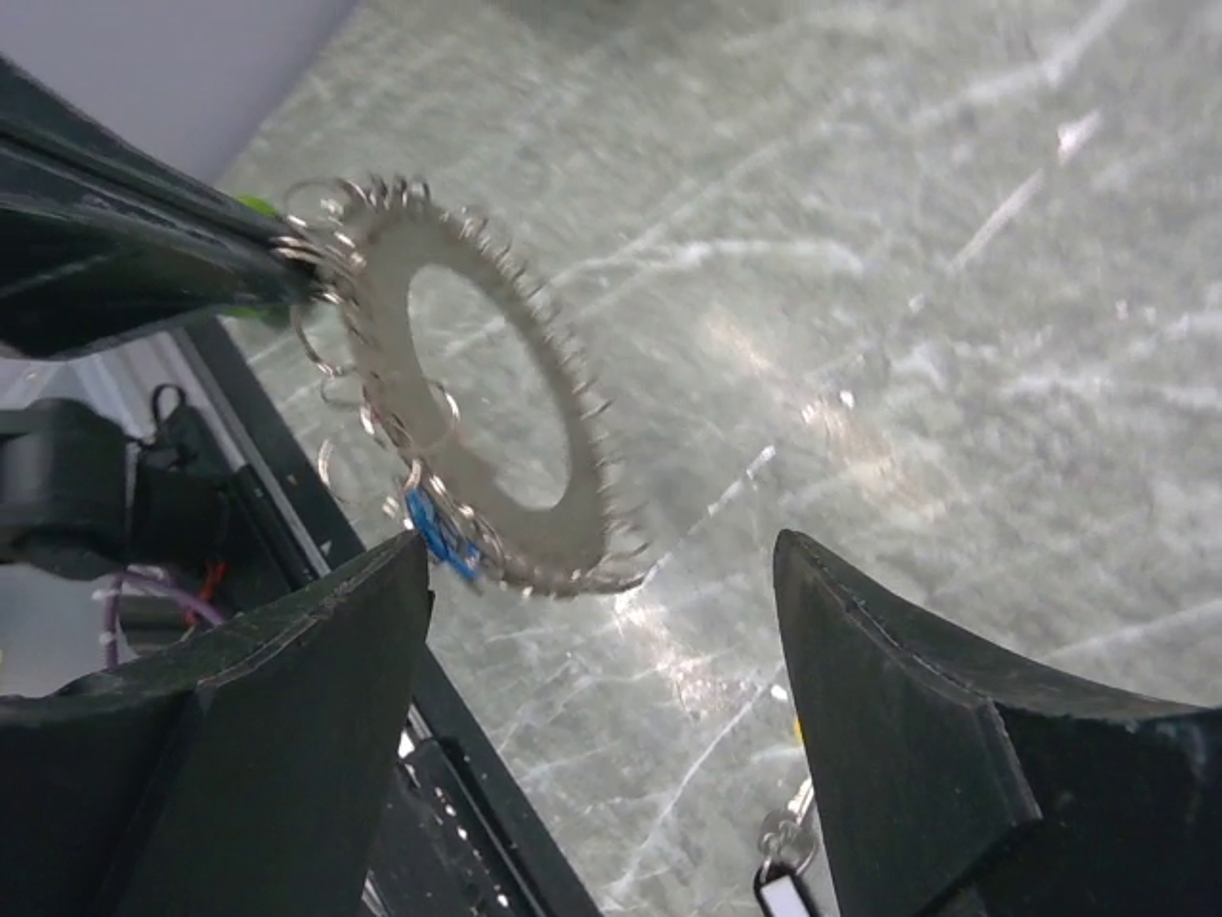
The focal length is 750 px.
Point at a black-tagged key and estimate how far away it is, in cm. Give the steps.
Position in the image: (774, 883)
Edge pixels: (755, 890), (808, 890)
Apparent size = 808 - 755 = 53 px
Actual size ≈ 2.3 cm
Distance = focal length × actual size / apparent size = 750 × 2.3 / 53 = 32.5 cm
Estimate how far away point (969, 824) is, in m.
0.064
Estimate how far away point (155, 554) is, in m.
0.452
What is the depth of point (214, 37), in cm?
57.9
